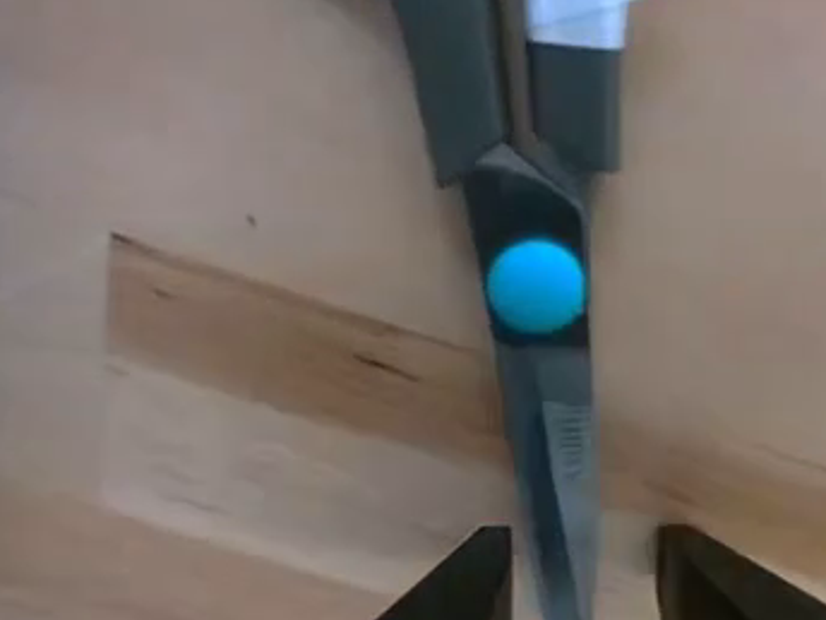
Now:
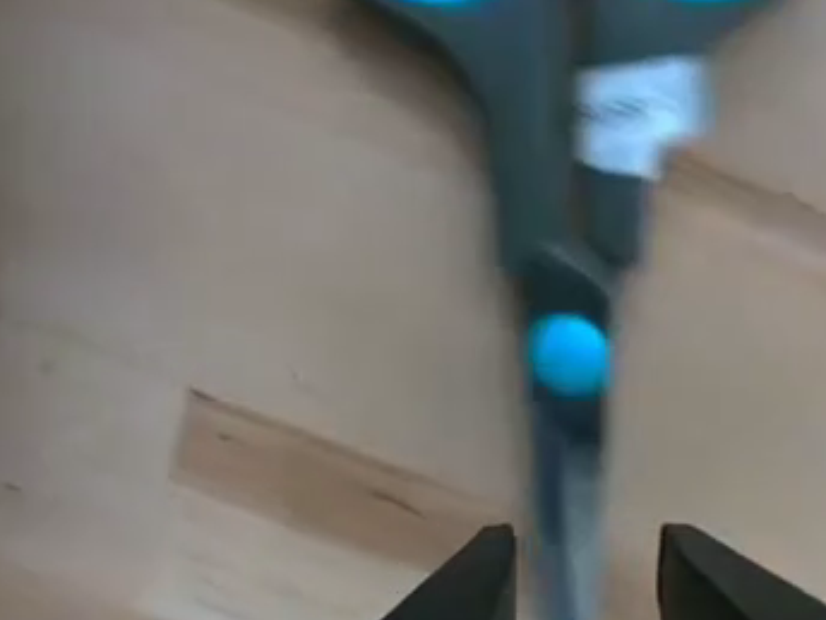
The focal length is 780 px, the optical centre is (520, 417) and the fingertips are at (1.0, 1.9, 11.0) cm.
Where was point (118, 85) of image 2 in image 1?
out of view
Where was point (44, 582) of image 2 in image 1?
out of view
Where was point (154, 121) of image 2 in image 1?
out of view
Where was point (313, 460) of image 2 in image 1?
[274, 318]
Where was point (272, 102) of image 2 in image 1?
out of view
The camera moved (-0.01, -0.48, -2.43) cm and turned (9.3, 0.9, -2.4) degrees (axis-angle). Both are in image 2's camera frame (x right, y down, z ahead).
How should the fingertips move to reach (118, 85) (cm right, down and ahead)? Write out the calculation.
In image 1: out of view, so can't triangulate
Depth ≈ 11.2 cm
Right of the camera = (x - centre x) * depth / focal length = (118 - 520) * 11.2 / 780 = -5.8 cm
Down from the camera = (y - centre y) * depth / focal length = (85 - 417) * 11.2 / 780 = -4.8 cm
From the fingertips = (right, down, depth) - fingertips = (-5.8, -4.8, 11.2) - (1.0, 1.9, 11.0) = (-6.8, -6.7, 0.2) cm
Would the fingertips close on that exact spot? no
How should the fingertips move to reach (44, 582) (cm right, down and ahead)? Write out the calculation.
In image 1: out of view, so can't triangulate
Depth ≈ 14.1 cm
Right of the camera = (x - centre x) * depth / focal length = (44 - 520) * 14.1 / 780 = -8.6 cm
Down from the camera = (y - centre y) * depth / focal length = (582 - 417) * 14.1 / 780 = 3.0 cm
From the fingertips = (right, down, depth) - fingertips = (-8.6, 3.0, 14.1) - (1.0, 1.9, 11.0) = (-9.6, 1.1, 3.1) cm
Would the fingertips close on that exact spot? no
